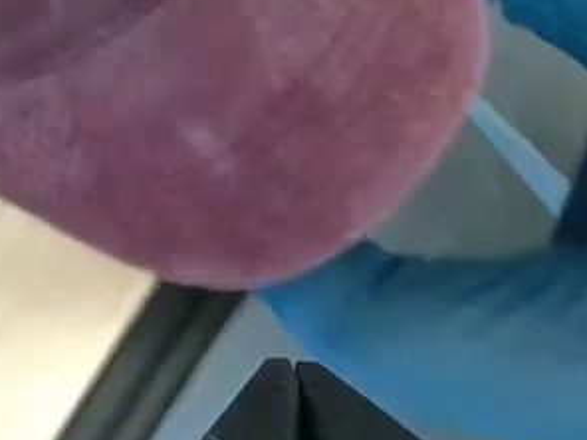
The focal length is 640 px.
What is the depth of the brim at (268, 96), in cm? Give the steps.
Real size ≈ 13.4 cm
Edge pixels: (8, 198), (483, 13)
Apparent size = √((483 − 8)² + (198 − 13)²) = 510 px
Depth = focal length × real size ÷ apparent size = 640 × 13.4 ÷ 510 = 16.8 cm
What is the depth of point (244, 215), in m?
0.167
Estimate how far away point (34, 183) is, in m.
0.164
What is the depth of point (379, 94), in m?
0.158
